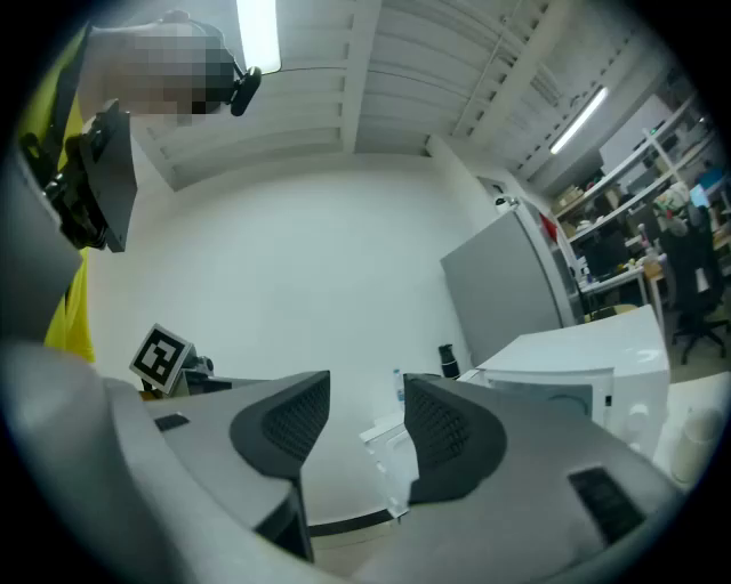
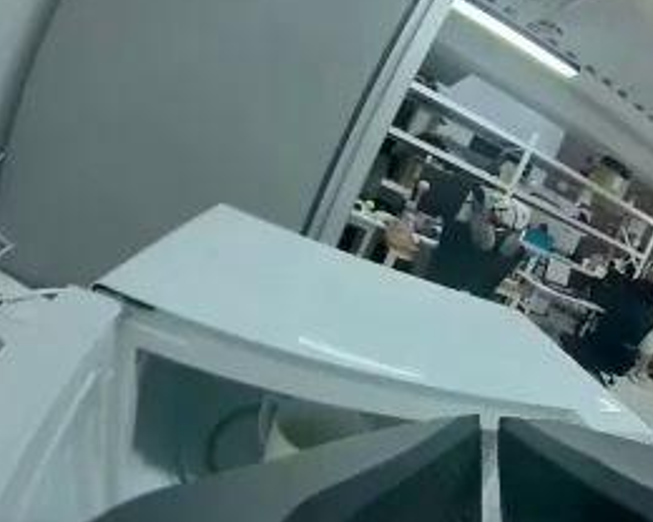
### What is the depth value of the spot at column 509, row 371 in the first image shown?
31.9 cm

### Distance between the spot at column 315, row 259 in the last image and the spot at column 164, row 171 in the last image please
32.2 cm

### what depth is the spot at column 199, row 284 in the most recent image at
27.5 cm

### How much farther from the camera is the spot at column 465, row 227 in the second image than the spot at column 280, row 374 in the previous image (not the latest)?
115.2 cm

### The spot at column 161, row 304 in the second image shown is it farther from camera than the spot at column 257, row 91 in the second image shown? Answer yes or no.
no

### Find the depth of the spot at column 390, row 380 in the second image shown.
24.6 cm

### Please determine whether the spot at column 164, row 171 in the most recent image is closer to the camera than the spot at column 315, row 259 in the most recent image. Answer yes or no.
no

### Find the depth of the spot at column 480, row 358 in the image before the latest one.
78.6 cm

